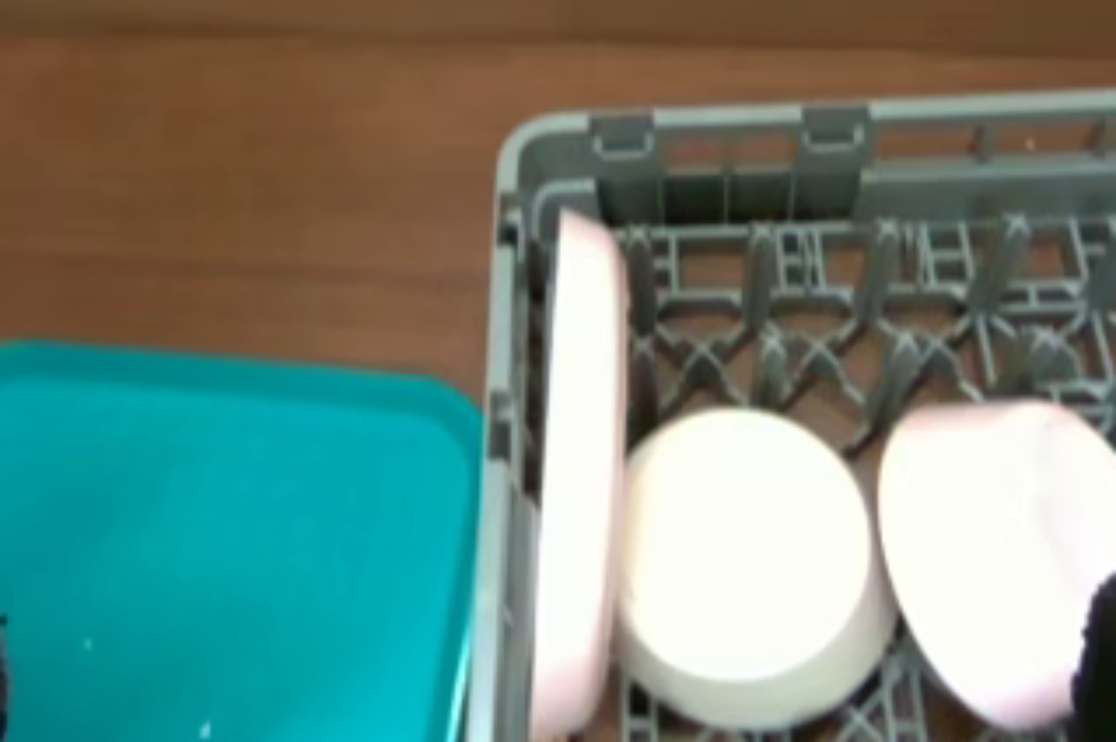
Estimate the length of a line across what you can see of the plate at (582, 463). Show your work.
Physical span ≈ 15.6 cm
Opposite edges: (565, 735), (598, 225)
Apparent span = √((598 - 565)² + (735 - 225)²) = 511 px
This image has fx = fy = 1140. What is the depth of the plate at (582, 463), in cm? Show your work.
Depth = focal length × physical span / apparent span = 1140 × 15.6 / 511 = 34.8 cm
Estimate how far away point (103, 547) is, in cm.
53.8
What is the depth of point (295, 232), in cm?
63.2
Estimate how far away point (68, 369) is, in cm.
58.8
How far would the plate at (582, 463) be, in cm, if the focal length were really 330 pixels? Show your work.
Depth = focal length × physical span / apparent span = 330 × 15.6 / 511 = 10.1 cm
